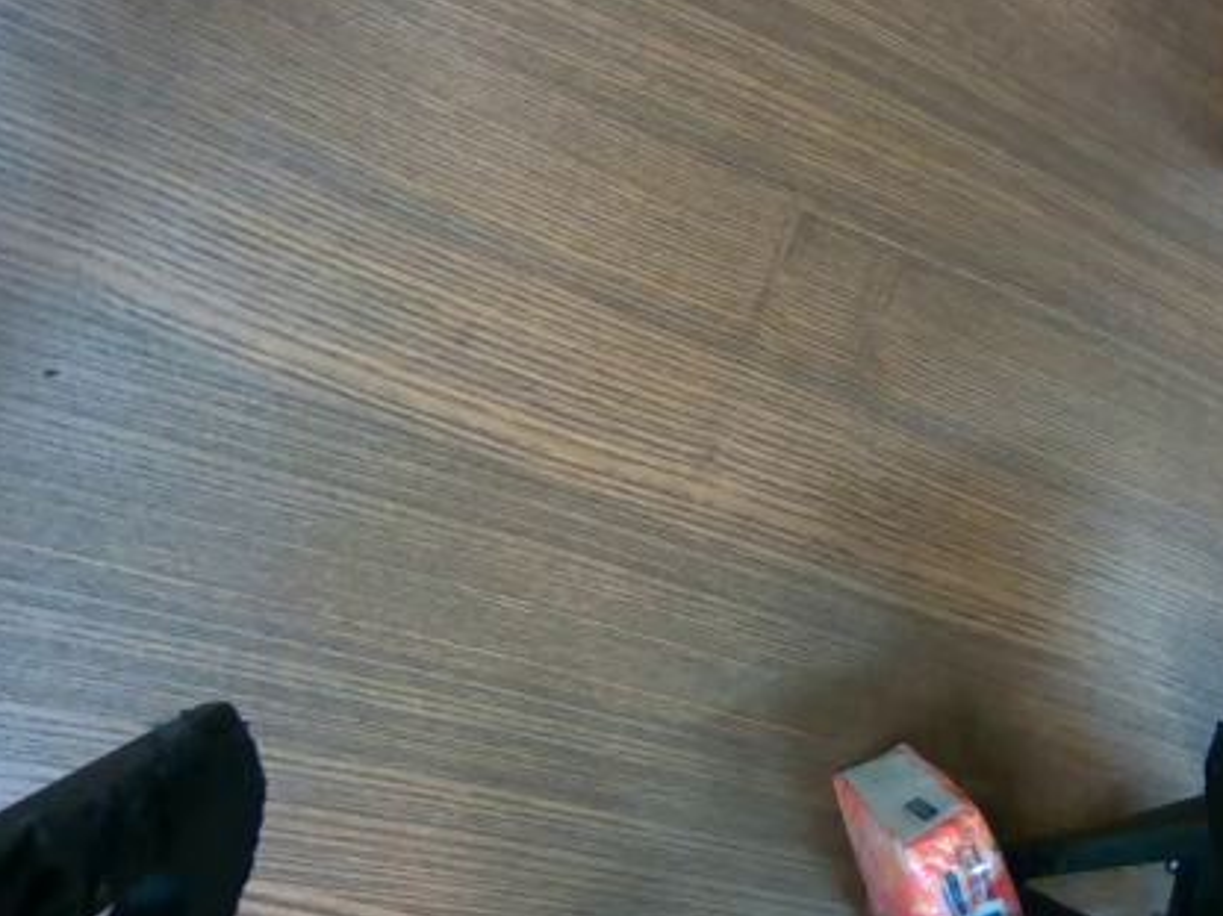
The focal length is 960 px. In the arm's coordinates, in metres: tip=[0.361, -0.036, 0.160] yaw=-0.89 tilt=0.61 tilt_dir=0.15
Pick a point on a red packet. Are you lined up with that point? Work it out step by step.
Red packet: pixel (944, 899)
Where the gripper would land, going straight down: (519, 575)
Error right in the picture ≈ 0.105 m
Error up in the picture ≈ -0.083 m
Picture right, in the arm's axes = (cos(yaw), sin(yaw)) = (cos(-0.89), sin(-0.89)) = (0.629, -0.777)
Picture up, in the arm's axes = (-sin(yaw), cos(yaw)) = (0.777, 0.629)
Move = error right × picture right + error up × picture up = 0.105 × (0.629, -0.777) + (-0.083) × (0.777, 0.629) = (0.002, -0.134) m
Target = tip + move = (0.361, -0.036) + (0.002, -0.134) = (0.363, -0.170) m
Length of the move = √(0.002² + (-0.134)²) = 0.134 m
Lined up (within 0.02 m)? 0.134 ≥ 0.02, so no
